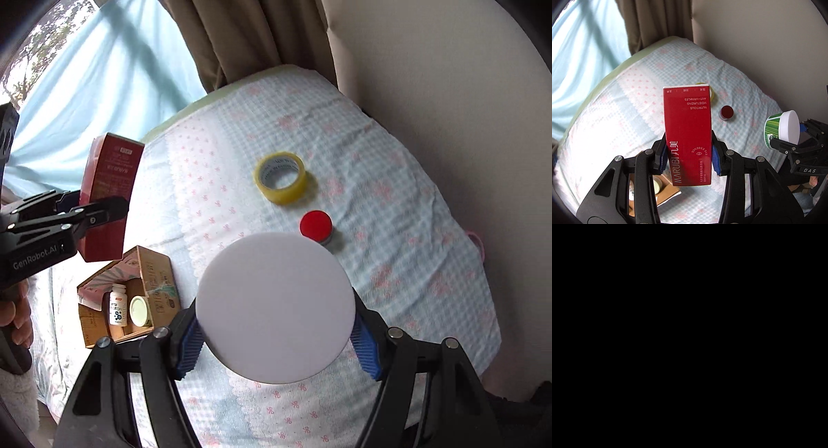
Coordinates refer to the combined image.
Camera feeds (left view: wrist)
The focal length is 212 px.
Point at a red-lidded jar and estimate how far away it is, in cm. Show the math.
Location: (316, 225)
Opposite edges: (301, 217), (333, 233)
Span in the image = sqrt((333 - 301)^2 + (233 - 217)^2) = 36 px
Real span ≈ 5.6 cm
Distance from the camera = focal length * real span / span in the image = 212 * 5.6 / 36 = 33.0 cm
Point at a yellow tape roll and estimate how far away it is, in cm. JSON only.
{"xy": [280, 178], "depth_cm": 41.3}
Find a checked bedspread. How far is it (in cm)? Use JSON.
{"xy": [396, 241], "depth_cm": 31.6}
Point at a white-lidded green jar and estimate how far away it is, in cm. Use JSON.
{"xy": [276, 307], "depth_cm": 7.6}
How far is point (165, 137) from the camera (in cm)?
56.3
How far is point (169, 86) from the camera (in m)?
0.651
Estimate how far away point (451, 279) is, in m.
0.268
